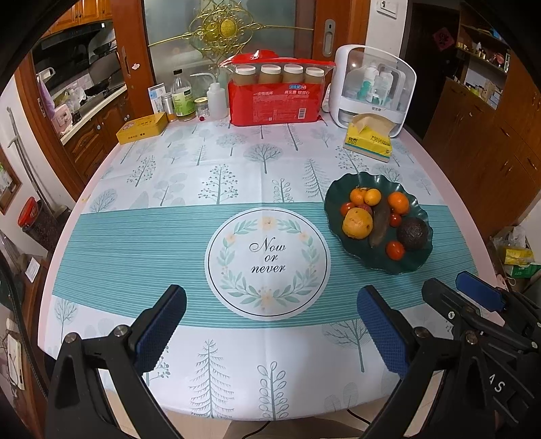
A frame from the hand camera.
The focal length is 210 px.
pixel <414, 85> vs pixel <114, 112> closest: Pixel <414, 85>.
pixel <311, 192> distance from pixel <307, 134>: 24.5 cm.
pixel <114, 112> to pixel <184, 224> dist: 175.2 cm.
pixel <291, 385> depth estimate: 21.6 cm.
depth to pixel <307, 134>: 55.3 cm.
